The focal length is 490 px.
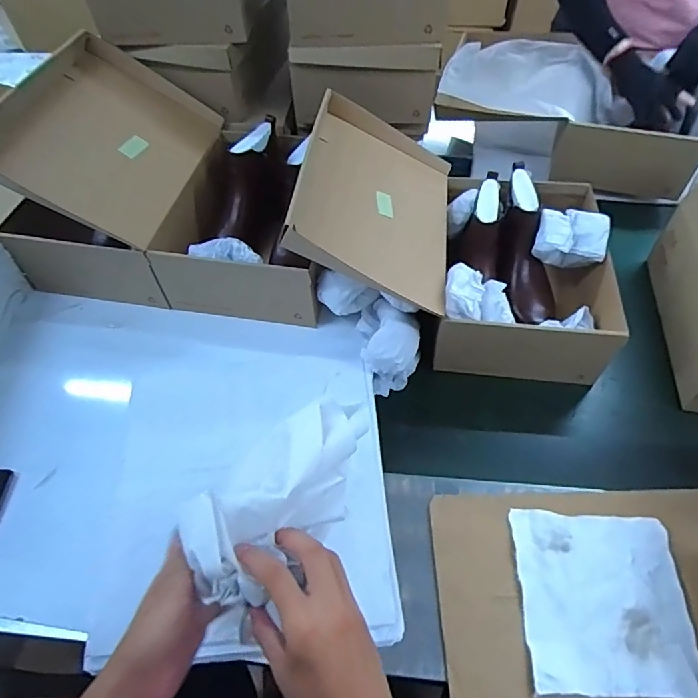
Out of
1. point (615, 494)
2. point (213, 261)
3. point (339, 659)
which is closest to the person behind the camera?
point (339, 659)

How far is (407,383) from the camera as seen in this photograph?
0.754 metres

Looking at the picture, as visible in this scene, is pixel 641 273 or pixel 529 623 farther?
pixel 641 273

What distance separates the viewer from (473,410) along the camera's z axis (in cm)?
74.7

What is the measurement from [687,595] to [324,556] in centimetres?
44.0

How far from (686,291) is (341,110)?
0.612 m

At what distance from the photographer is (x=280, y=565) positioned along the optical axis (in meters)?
0.402

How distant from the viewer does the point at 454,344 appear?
2.363 ft

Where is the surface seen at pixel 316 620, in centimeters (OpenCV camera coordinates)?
(-2.5, 21.0, 37.7)

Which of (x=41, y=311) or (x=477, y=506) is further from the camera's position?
(x=41, y=311)

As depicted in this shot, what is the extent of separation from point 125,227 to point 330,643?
91.8cm

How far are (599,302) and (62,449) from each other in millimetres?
808

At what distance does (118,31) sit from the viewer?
0.816 metres

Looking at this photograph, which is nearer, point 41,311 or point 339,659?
point 339,659

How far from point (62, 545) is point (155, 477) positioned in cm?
13.1

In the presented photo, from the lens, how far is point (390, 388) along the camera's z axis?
74.7 cm

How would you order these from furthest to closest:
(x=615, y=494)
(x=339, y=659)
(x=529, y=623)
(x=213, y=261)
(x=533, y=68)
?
(x=533, y=68) > (x=213, y=261) > (x=615, y=494) > (x=529, y=623) > (x=339, y=659)

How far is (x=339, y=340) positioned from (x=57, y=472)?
42.4 cm

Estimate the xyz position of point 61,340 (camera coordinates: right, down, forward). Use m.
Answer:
(-0.435, -0.013, 0.737)

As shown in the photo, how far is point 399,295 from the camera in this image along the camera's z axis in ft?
2.258

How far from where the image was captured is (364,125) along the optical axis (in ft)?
2.618

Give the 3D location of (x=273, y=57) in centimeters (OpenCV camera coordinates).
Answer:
(-15.2, -58.9, 98.4)

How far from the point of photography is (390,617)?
1.801 feet
